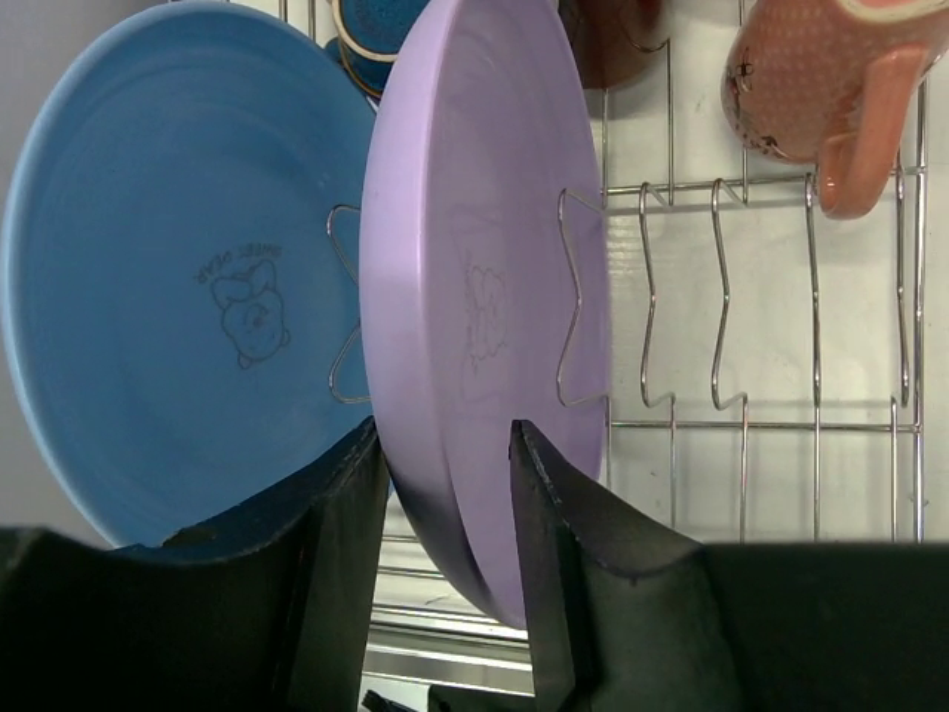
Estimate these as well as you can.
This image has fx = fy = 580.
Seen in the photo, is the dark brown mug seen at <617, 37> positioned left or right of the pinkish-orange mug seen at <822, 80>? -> left
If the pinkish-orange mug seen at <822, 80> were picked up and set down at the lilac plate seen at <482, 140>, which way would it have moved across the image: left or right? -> left
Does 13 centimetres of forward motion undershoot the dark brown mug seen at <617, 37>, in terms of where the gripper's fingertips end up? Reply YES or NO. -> YES
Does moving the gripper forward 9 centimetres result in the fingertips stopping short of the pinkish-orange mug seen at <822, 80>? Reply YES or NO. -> YES
